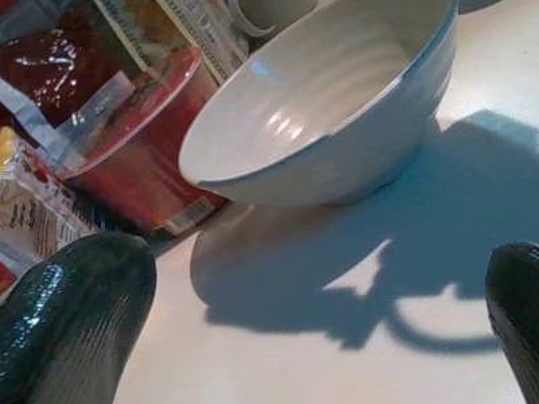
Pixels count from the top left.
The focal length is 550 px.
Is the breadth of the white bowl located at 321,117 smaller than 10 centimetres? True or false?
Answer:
False
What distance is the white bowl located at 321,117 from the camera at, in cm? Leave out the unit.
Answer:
34
